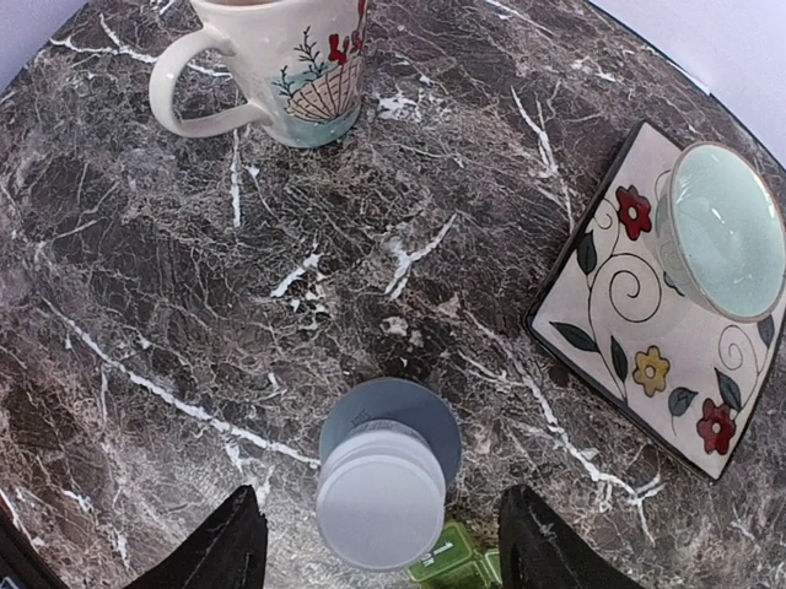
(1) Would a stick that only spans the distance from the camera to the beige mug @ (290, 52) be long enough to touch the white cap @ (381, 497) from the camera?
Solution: yes
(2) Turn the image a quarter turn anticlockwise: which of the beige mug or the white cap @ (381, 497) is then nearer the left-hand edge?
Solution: the beige mug
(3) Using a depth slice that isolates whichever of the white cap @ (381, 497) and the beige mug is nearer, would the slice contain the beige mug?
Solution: no
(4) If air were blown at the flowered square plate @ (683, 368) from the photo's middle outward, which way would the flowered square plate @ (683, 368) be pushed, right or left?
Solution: right
